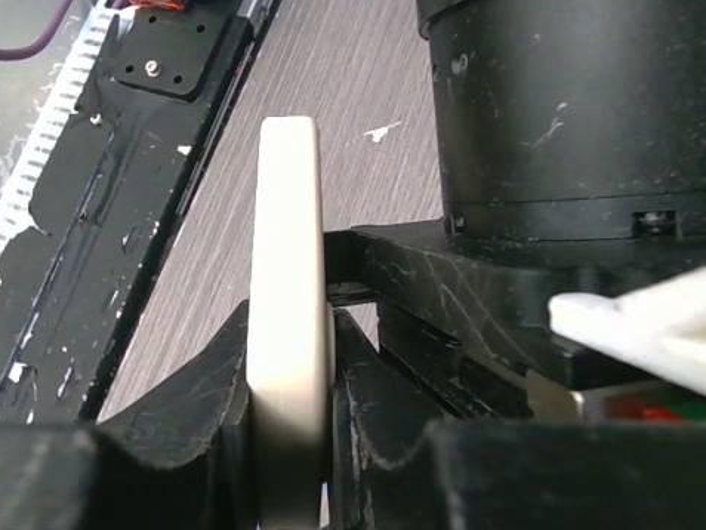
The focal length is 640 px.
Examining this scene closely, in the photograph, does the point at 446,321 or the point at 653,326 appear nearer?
the point at 653,326

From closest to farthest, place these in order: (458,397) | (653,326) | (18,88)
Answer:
(653,326), (458,397), (18,88)

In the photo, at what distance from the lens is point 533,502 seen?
0.108ft

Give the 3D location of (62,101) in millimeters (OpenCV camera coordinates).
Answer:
(-209, -118, 443)

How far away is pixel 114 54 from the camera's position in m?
0.443

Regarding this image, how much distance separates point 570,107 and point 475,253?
0.82 inches

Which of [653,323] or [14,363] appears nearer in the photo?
[653,323]

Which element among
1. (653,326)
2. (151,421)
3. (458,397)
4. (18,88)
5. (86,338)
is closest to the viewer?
(653,326)

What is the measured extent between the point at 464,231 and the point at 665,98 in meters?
0.032

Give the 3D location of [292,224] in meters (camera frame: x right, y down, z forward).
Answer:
(-0.011, -0.007, 0.111)

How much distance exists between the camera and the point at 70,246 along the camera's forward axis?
0.411 metres

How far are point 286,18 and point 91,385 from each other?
272 millimetres

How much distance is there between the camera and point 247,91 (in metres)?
0.418

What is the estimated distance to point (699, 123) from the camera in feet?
0.242

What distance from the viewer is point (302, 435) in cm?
9.7

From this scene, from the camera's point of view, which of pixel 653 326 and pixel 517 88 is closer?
pixel 653 326

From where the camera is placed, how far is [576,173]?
0.079 meters

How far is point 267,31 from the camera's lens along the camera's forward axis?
43.3 centimetres

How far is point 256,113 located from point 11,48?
0.711ft

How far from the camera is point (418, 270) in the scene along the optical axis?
93 millimetres

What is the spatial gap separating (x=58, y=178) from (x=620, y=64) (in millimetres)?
423

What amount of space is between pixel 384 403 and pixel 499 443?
5.6 cm

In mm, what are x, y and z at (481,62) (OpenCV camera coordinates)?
(17, -27, 85)
